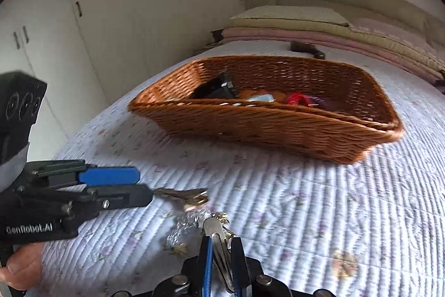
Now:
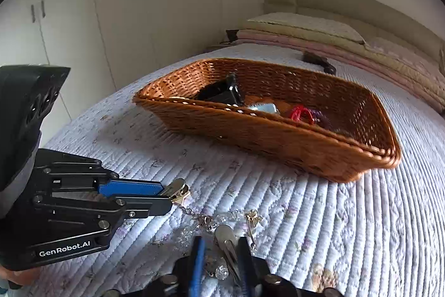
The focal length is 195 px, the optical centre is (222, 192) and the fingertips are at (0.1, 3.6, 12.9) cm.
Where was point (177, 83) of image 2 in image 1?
[169, 87]
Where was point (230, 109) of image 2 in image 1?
[225, 104]
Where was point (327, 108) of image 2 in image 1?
[323, 92]
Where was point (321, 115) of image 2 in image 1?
[318, 99]
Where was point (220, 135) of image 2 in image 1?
[219, 132]
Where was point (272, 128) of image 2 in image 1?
[270, 116]
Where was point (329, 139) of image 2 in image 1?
[329, 119]
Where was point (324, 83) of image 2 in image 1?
[316, 68]
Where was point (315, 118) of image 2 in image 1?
[312, 103]
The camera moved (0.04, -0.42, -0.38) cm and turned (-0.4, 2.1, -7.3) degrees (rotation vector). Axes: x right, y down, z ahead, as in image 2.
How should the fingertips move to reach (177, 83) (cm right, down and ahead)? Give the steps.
Same point in image 1: (169, 87)
Lens distortion: too large to triangulate
Estimated depth ≈ 24.7 cm
Right of the camera ≈ -6.6 cm
Down from the camera ≈ -16.1 cm
Offset = (right, down, depth) − fingertips = (-6.6, -16.1, 24.7) − (0.1, 3.6, 12.9) = (-6.7, -19.7, 11.8) cm
Between the fingers? no
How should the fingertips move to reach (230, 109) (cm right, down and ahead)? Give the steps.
Same point in image 1: (225, 104)
Lens distortion: small
Corrected for the turn = (225, 104) rotated by (0.4, -2.1, 7.3) degrees = (229, 103)
Shift in y = 103 − 109 = -6 px, too small to triangulate
Estimated depth ≈ 14.8 cm
Right of the camera ≈ 0.7 cm
Down from the camera ≈ -6.7 cm
Offset = (right, down, depth) − fingertips = (0.7, -6.7, 14.8) − (0.1, 3.6, 12.9) = (0.6, -10.3, 1.9) cm
Between the fingers? no
